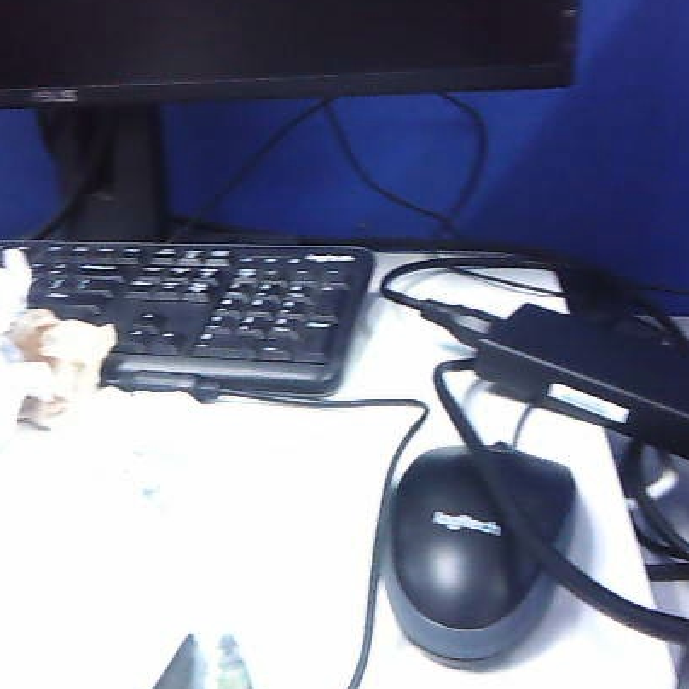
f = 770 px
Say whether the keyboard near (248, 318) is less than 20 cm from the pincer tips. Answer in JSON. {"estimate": false}
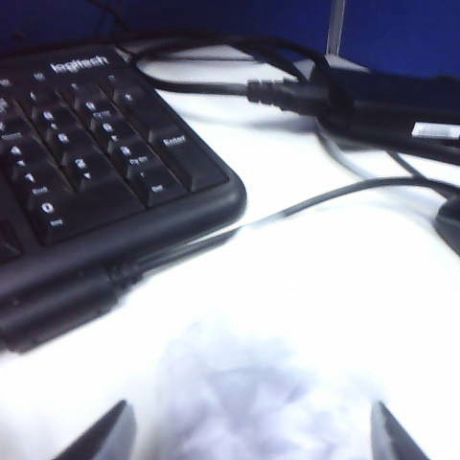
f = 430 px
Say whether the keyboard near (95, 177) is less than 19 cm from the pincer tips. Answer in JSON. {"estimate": true}
